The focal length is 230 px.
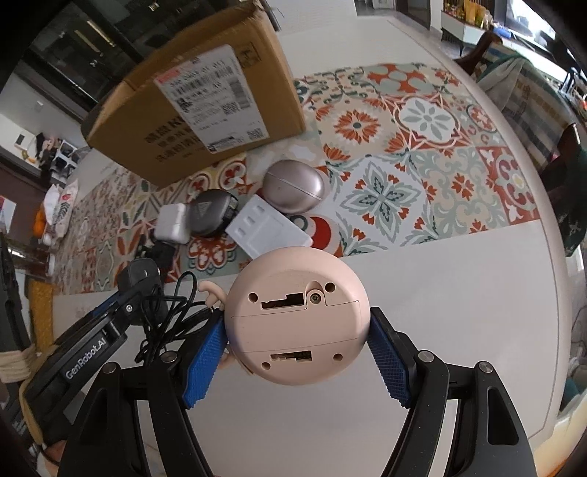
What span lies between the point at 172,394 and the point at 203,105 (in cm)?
22.9

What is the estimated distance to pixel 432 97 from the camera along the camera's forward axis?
207 mm

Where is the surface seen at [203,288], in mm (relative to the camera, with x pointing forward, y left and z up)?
(106, 47, -18)

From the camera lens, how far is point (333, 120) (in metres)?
0.235

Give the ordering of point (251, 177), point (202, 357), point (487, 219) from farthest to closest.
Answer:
point (251, 177), point (487, 219), point (202, 357)

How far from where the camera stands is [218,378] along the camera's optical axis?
0.199 meters

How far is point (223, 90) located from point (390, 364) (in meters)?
0.235

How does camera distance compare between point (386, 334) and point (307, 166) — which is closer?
point (386, 334)

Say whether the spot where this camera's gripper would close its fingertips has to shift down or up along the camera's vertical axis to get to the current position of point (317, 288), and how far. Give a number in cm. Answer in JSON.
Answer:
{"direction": "up", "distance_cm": 2.1}

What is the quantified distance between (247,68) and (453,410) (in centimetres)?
35.5

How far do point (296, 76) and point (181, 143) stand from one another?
0.211 m

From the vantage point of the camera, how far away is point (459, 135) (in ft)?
0.613

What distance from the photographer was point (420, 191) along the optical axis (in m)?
0.188

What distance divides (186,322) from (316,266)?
0.379 ft

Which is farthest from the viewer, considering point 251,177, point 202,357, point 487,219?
point 251,177

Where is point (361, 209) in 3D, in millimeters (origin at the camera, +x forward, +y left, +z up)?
(201, -60, 40)

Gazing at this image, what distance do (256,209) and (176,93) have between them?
5.63 inches

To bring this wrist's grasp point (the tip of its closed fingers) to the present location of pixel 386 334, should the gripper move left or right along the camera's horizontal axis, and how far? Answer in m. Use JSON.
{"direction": "right", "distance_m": 0.036}

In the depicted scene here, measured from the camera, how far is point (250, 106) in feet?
0.617

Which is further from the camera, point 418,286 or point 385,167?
point 385,167

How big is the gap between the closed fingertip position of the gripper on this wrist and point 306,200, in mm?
105

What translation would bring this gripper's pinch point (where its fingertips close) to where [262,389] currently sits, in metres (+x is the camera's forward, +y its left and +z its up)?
(0.056, 0.034, -0.094)

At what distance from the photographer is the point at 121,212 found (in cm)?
32.0

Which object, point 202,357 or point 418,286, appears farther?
point 418,286

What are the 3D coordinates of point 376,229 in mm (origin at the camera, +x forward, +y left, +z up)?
(193, -71, 21)

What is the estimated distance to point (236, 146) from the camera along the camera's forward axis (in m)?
0.245

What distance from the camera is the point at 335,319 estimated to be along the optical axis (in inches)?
3.66
